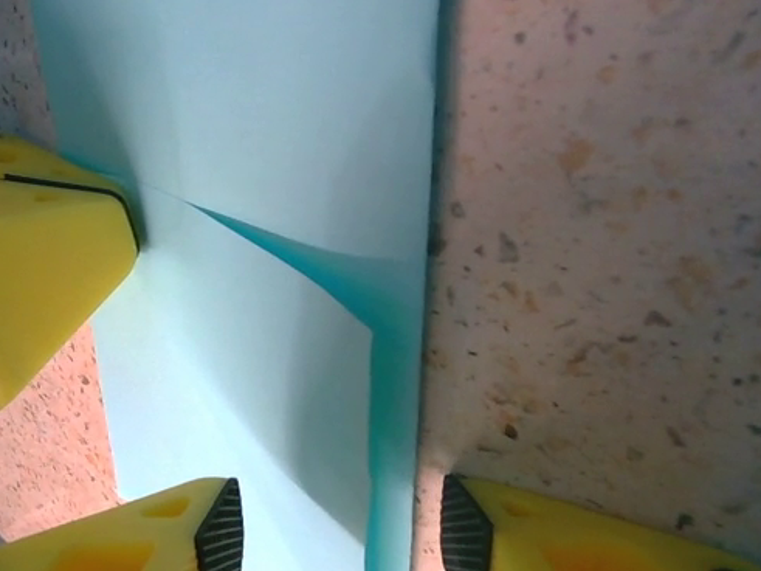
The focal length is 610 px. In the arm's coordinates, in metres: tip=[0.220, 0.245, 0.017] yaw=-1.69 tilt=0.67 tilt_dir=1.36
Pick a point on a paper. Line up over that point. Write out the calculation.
Paper: at (241, 51)
Where the gripper would land: (381, 472)
Offset right in the image ≈ -0.026 m
Offset up in the image ≈ 0.065 m
Image right, in the arm's axes = (cos(yaw), sin(yaw)) = (cos(-1.69), sin(-1.69)) = (-0.119, -0.993)
Image up, in the arm's axes = (-sin(yaw), cos(yaw)) = (0.993, -0.119)
Move = offset right × image right + offset up × image up = -0.026 × (-0.119, -0.993) + 0.065 × (0.993, -0.119) = (0.068, 0.018) m
New position = tip + move = (0.220, 0.245) + (0.068, 0.018) = (0.288, 0.263) m
Length of the move = √(0.068² + 0.018²) = 0.070 m
Lined up already (within 0.02 m)? 0.070 ≥ 0.02, so no
